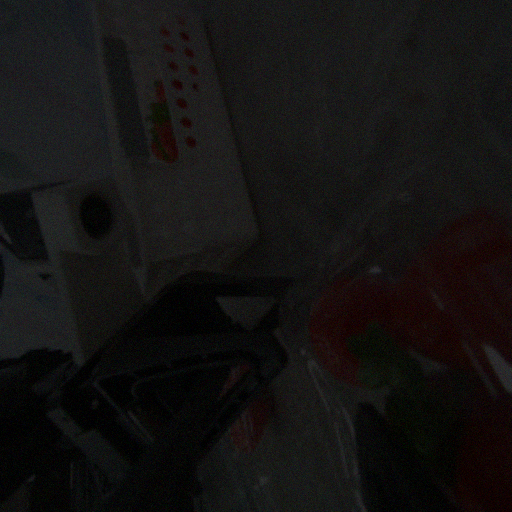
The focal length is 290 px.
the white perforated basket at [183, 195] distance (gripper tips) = 0.149 m.
